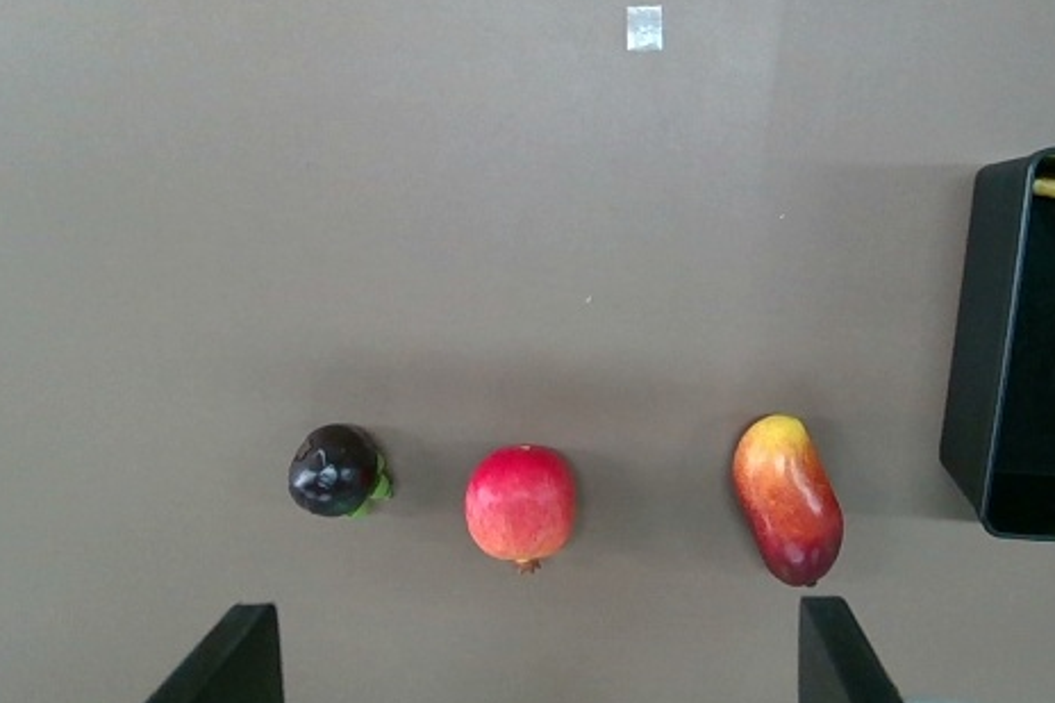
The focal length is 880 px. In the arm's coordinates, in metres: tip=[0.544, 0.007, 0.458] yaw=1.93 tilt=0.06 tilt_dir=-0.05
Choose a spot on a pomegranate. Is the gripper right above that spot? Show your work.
Pomegranate: pixel (521, 508)
Where the gripper would land: (601, 281)
Error right in the picture ≈ -0.054 m
Error up in the picture ≈ -0.141 m
Picture right, in the arm's axes = (cos(yaw), sin(yaw)) = (cos(1.93), sin(1.93)) = (-0.352, 0.936)
Picture up, in the arm's axes = (-sin(yaw), cos(yaw)) = (-0.936, -0.352)
Move = error right × picture right + error up × picture up = -0.054 × (-0.352, 0.936) + (-0.141) × (-0.936, -0.352) = (0.151, -0.001) m
Goal = tip + move = (0.544, 0.007) + (0.151, -0.001) = (0.695, 0.006) m
Length of the move = √(0.151² + (-0.001)²) = 0.151 m
Lined up (within 0.02 m)? 0.151 ≥ 0.02, so no
